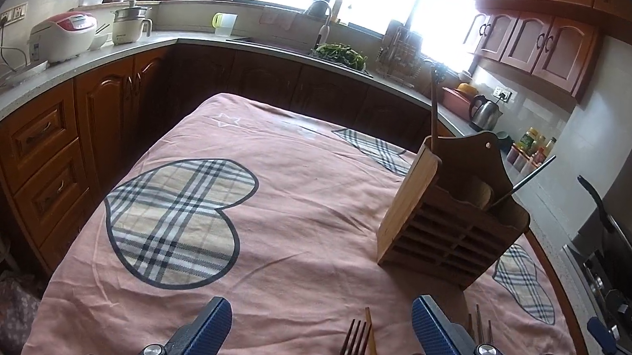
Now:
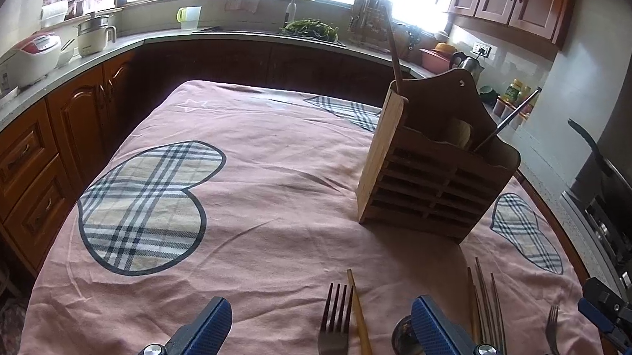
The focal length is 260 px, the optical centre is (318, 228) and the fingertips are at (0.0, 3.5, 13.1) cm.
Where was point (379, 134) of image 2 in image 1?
[408, 186]
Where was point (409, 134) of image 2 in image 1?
[438, 192]
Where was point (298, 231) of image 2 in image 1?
[324, 266]
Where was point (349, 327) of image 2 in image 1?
out of view
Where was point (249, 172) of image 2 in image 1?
[280, 201]
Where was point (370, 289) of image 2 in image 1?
[383, 327]
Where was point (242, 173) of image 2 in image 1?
[273, 201]
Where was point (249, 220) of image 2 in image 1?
[280, 250]
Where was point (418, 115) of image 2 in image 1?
[445, 172]
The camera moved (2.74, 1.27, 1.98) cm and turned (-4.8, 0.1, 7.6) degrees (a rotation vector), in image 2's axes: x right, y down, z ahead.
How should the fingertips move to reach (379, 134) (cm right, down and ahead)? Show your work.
Match in image 1: (408, 186)
Lens distortion: small
Corrected for the turn = (408, 186) rotated by (4.8, -0.1, -7.6) degrees = (401, 152)
Parallax in x = 401 - 379 = 22 px
Pixels from centre = 401 - 318 = 83 px
Depth = (focal length × move right - pixels from centre × move ahead) / parallax = (260 × 2.74 - 83 × 1.98) / 22 = (712.4 - 164.34) / 22 = 548.06 / 22 = 24.9 cm
Right of the camera ≈ 6.2 cm
Down from the camera ≈ -9.6 cm
Offset = (right, down, depth) - fingertips = (6.2, -9.6, 24.9) - (0.0, 3.5, 13.1) = (6.2, -13.1, 11.8) cm
Would the fingertips close on that exact spot? no
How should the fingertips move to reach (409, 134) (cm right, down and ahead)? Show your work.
Match in image 1: (438, 192)
Lens distortion: too large to triangulate
Depth ≈ 19.4 cm
Right of the camera ≈ 7.5 cm
Down from the camera ≈ -7.7 cm
Offset = (right, down, depth) - fingertips = (7.5, -7.7, 19.4) - (0.0, 3.5, 13.1) = (7.5, -11.2, 6.3) cm
Would the fingertips close on that exact spot? no
